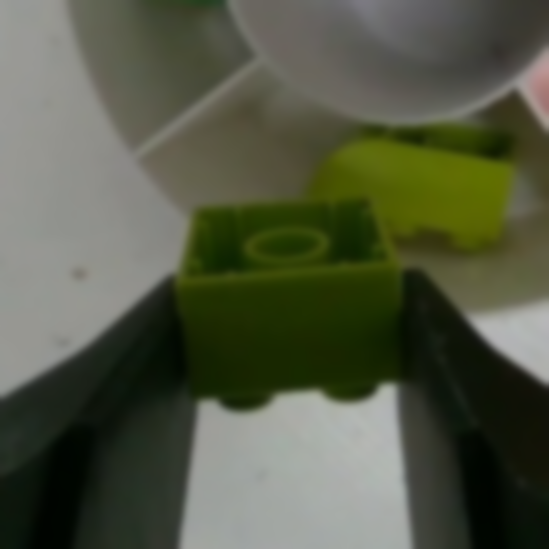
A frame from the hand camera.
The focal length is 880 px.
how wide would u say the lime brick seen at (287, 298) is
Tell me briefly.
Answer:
Maybe 32 millimetres.
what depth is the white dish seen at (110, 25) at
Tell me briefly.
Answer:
About 193 millimetres from the camera.
